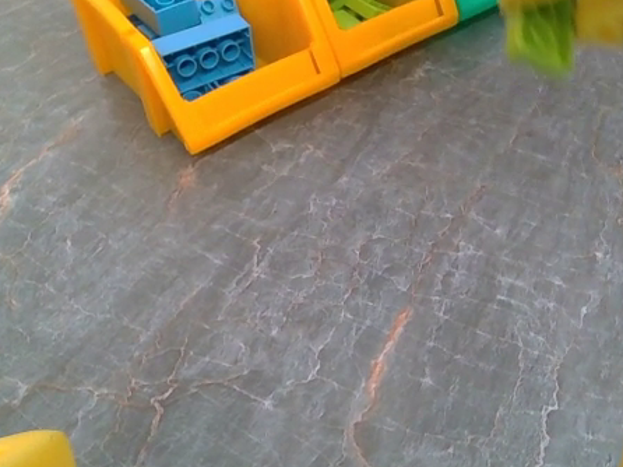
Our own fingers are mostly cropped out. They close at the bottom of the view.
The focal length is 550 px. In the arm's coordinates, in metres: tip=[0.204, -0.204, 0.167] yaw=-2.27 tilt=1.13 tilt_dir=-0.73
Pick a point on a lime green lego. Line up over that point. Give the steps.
Lime green lego: pixel (538, 32)
Spot straight below the gripper: below the image
Offset right in the image ~ 0.095 m
Offset up in the image ~ 0.212 m
Image right, in the arm's axes = (cos(yaw), sin(yaw)) = (cos(-2.27), sin(-2.27)) = (-0.644, -0.765)
Image up, in the arm's axes = (-sin(yaw), cos(yaw)) = (0.765, -0.644)
Move = offset right * image right + offset up * image up = 0.095 * (-0.644, -0.765) + 0.212 * (0.765, -0.644) = (0.101, -0.209) m
Goal = tip + move = (0.204, -0.204) + (0.101, -0.209) = (0.305, -0.413) m
Length of the move = sqrt(0.101**2 + (-0.209)**2) = 0.232 m
Lined up to begin with (within 0.02 m)? 0.232 >= 0.02, so no
